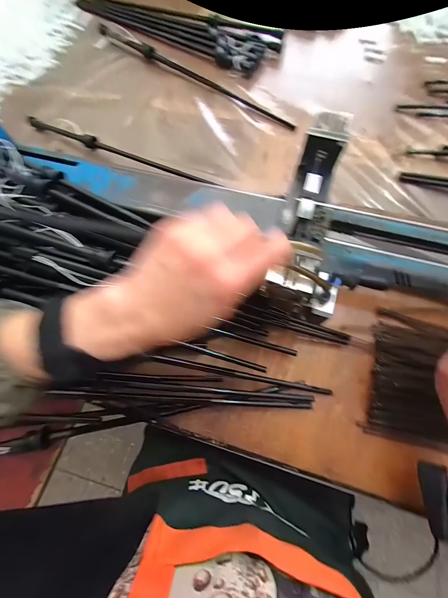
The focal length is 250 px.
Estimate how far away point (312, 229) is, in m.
0.29
